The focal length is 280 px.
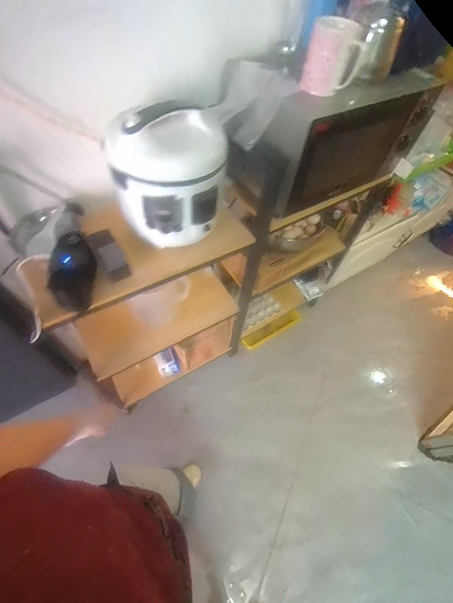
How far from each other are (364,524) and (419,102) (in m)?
1.45

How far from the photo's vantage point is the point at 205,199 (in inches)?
24.08

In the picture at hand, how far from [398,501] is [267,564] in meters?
0.58

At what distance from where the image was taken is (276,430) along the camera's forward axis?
136.0 centimetres

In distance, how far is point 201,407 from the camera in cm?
137.9

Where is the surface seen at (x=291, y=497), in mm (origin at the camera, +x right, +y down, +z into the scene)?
(273, 820, 1184)

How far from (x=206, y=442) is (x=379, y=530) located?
758 millimetres

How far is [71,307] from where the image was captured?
59.3 centimetres

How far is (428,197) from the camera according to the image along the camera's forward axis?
4.913 feet

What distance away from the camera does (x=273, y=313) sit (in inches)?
58.47

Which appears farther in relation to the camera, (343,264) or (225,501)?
(343,264)

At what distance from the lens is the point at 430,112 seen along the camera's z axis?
77.0cm

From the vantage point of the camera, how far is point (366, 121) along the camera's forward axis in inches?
25.75

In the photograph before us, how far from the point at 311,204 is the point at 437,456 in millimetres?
1316

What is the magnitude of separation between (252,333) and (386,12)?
4.047 feet

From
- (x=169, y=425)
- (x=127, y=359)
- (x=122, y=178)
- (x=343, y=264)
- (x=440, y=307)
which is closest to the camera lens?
(x=122, y=178)

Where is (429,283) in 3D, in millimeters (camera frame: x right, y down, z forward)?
(1350, -122, 1878)

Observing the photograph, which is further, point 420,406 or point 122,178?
point 420,406

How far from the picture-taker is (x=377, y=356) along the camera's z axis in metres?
1.54

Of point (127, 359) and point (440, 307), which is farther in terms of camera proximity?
point (440, 307)

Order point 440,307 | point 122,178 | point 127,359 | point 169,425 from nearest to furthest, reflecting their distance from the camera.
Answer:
1. point 122,178
2. point 127,359
3. point 169,425
4. point 440,307

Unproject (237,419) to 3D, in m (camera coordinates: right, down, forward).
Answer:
(0.053, 0.575, 1.379)

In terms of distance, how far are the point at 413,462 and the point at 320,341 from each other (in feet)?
2.26
